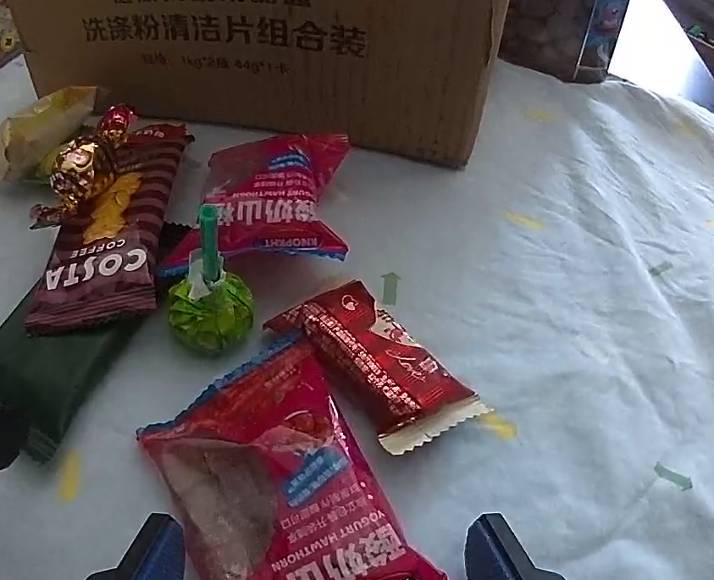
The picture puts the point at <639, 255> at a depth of 8 in.
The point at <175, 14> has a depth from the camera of 7 in.
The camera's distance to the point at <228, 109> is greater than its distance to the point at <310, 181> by 2 in.
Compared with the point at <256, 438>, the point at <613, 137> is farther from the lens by 5 in.
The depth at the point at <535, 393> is 6 in.
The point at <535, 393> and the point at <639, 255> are 4 in apart.
